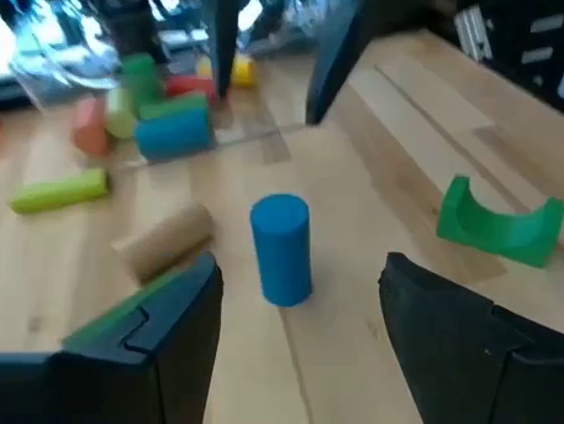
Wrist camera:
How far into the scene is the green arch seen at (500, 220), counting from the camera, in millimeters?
about 242 mm

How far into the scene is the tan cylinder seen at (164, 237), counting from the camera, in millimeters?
about 250 mm

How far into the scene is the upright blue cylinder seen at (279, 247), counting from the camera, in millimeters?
about 196 mm

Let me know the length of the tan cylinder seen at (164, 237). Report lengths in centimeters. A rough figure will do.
about 6 cm

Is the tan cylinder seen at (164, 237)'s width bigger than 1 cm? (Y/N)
Y

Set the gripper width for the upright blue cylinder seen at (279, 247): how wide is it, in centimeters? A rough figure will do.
about 3 cm

